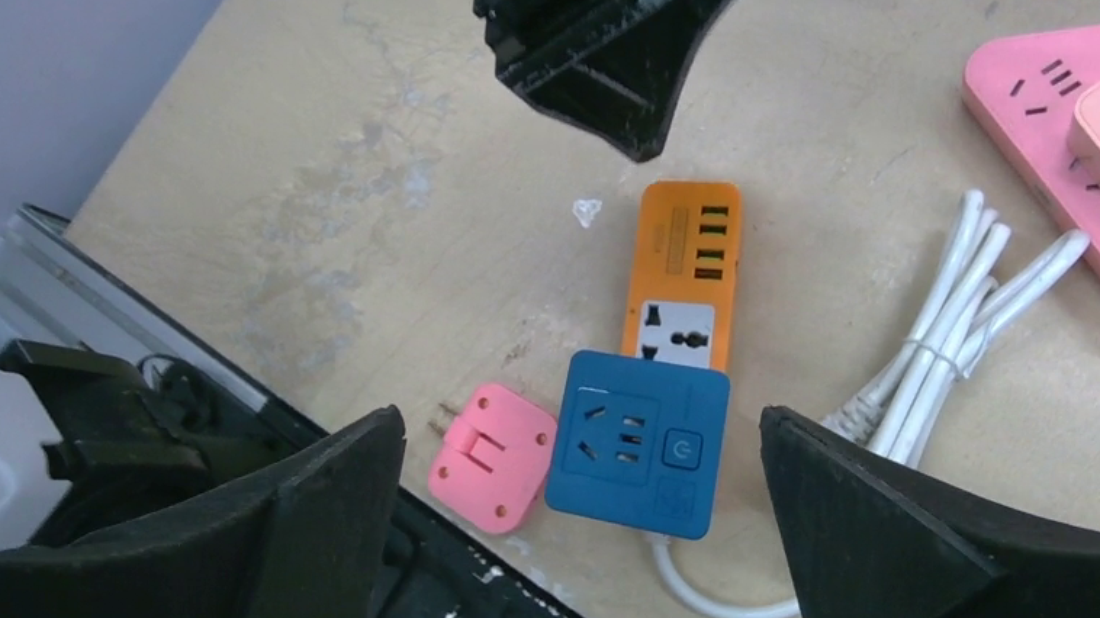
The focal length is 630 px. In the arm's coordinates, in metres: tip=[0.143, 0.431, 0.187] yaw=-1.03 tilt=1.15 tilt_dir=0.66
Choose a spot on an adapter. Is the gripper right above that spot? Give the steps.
Adapter: pixel (645, 409)
Where the gripper would land: (643, 464)
Error right in the image ~ 0.001 m
Error up in the image ~ 0.019 m
Image right, in the arm's axes = (cos(yaw), sin(yaw)) = (cos(-1.03), sin(-1.03)) = (0.515, -0.857)
Image up, in the arm's axes = (-sin(yaw), cos(yaw)) = (0.857, 0.515)
Move = error right * image right + error up * image up = 0.001 * (0.515, -0.857) + 0.019 * (0.857, 0.515) = (0.017, 0.009) m
Target = tip + move = (0.143, 0.431) + (0.017, 0.009) = (0.160, 0.440) m
Distance to move = sqrt(0.017**2 + 0.009**2) = 0.019 m
Lined up (within 0.02 m)? 0.019 < 0.02, so yes
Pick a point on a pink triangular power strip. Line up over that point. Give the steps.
Pink triangular power strip: pixel (1029, 73)
Where the gripper would land: (643, 464)
Error right in the image ~ 0.170 m
Error up in the image ~ 0.169 m
Image right, in the arm's axes = (cos(yaw), sin(yaw)) = (cos(-1.03), sin(-1.03)) = (0.515, -0.857)
Image up, in the arm's axes = (-sin(yaw), cos(yaw)) = (0.857, 0.515)
Move = error right * image right + error up * image up = 0.170 * (0.515, -0.857) + 0.169 * (0.857, 0.515) = (0.232, -0.059) m
Target = tip + move = (0.143, 0.431) + (0.232, -0.059) = (0.375, 0.372) m
Distance to move = sqrt(0.232**2 + (-0.059)**2) = 0.239 m
Lined up before moving (within 0.02 m)? 0.239 >= 0.02, so no
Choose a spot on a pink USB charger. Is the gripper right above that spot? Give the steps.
Pink USB charger: pixel (491, 463)
Where the gripper would land: (643, 464)
Error right in the image ~ -0.089 m
Error up in the image ~ 0.009 m
Image right, in the arm's axes = (cos(yaw), sin(yaw)) = (cos(-1.03), sin(-1.03)) = (0.515, -0.857)
Image up, in the arm's axes = (-sin(yaw), cos(yaw)) = (0.857, 0.515)
Move = error right * image right + error up * image up = -0.089 * (0.515, -0.857) + 0.009 * (0.857, 0.515) = (-0.038, 0.081) m
Target = tip + move = (0.143, 0.431) + (-0.038, 0.081) = (0.105, 0.512) m
Distance to move = sqrt((-0.038)**2 + 0.081**2) = 0.089 m
Lined up (within 0.02 m)? 0.089 >= 0.02, so no
